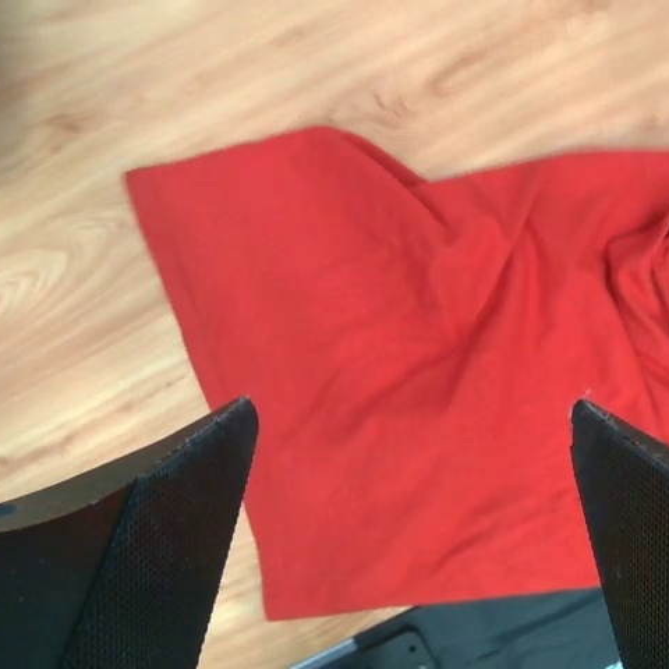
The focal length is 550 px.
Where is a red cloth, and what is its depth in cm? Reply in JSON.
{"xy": [414, 328], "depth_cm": 42.5}
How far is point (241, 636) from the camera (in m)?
0.444
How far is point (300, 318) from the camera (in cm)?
42.4
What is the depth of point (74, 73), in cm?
40.7
